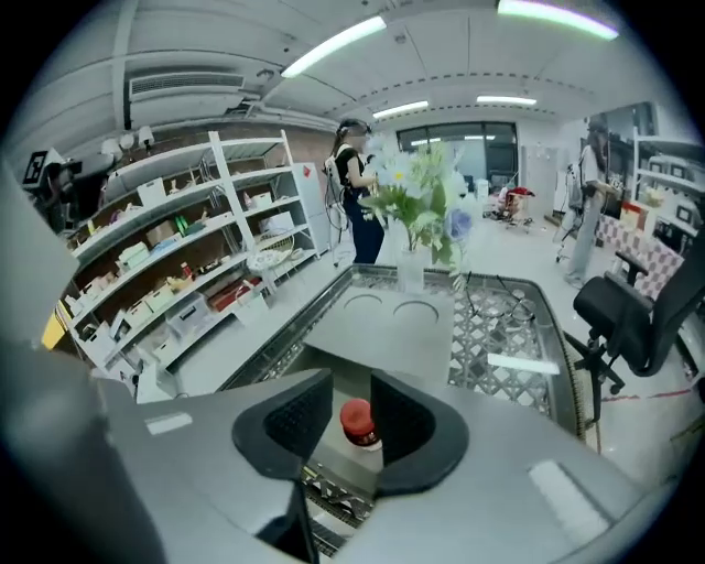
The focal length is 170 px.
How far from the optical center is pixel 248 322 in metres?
1.62

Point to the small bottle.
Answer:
[358, 424]

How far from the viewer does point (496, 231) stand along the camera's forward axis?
2307 mm

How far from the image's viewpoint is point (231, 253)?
204.1cm

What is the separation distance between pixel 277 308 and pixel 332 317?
5.542 feet

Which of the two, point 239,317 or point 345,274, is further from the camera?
point 239,317

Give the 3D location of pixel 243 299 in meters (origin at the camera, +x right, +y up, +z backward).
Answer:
(-1.289, -0.162, -1.760)

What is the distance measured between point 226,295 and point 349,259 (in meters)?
1.72

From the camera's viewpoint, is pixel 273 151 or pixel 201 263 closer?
pixel 201 263

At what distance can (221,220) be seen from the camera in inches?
55.00

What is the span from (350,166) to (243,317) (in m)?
1.78

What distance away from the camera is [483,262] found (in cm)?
170.4

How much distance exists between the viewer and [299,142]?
2.61 metres

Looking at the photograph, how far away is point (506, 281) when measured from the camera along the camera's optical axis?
36.2cm

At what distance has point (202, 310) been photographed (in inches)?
52.29

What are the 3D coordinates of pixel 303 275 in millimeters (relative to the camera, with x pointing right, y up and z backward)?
(-720, 135, -2346)

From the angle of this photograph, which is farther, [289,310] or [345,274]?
[289,310]

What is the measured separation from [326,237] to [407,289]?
2681mm
